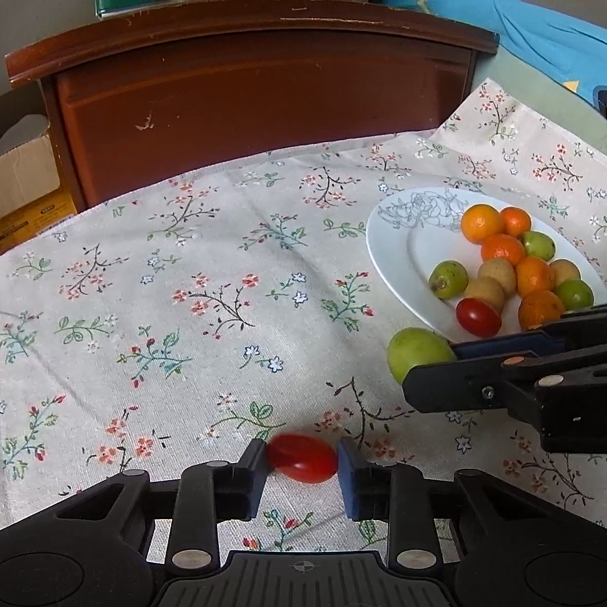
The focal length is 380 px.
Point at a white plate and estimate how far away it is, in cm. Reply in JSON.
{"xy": [394, 247], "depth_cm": 24.9}
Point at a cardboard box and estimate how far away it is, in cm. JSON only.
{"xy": [12, 201], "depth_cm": 30.9}
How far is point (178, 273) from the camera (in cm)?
24.3
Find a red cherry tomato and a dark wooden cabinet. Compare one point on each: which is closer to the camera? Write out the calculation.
Red cherry tomato: pixel (303, 458), depth ~ 15.4 cm
Dark wooden cabinet: pixel (263, 108), depth ~ 28.7 cm
Depths: 15.4 < 28.7
Answer: red cherry tomato
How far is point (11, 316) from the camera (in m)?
0.214
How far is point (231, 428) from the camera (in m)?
0.179
